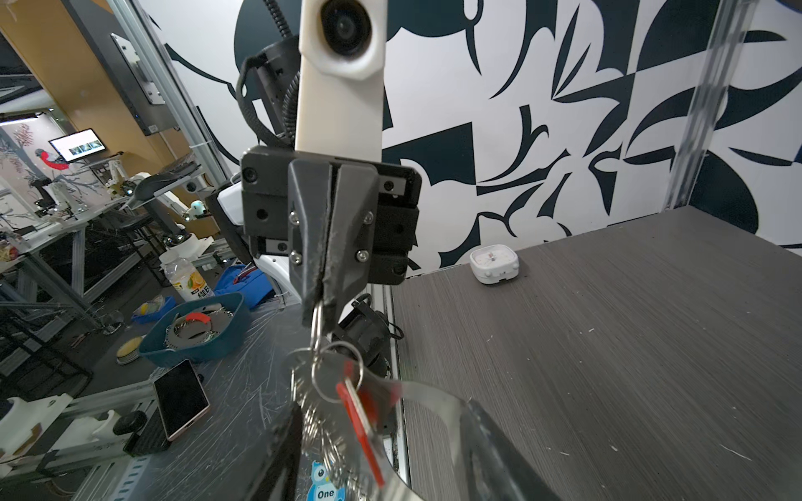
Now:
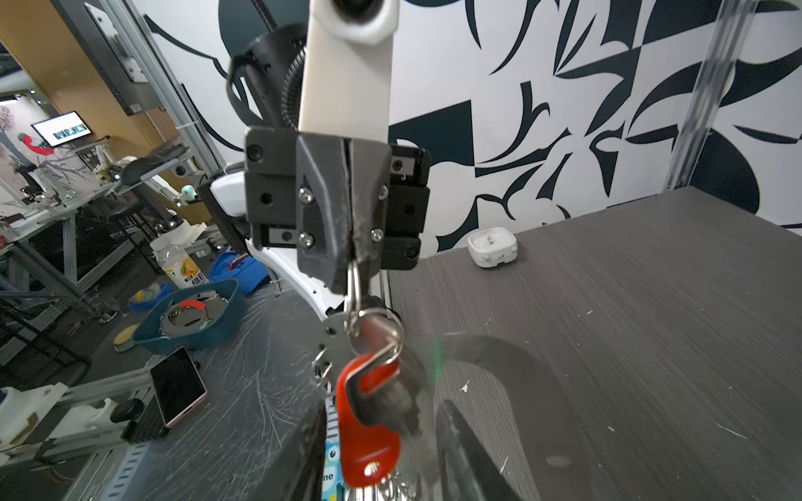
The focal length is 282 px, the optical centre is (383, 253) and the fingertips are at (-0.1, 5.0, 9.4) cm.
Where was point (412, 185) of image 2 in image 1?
[402, 205]
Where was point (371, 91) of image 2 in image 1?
[361, 119]
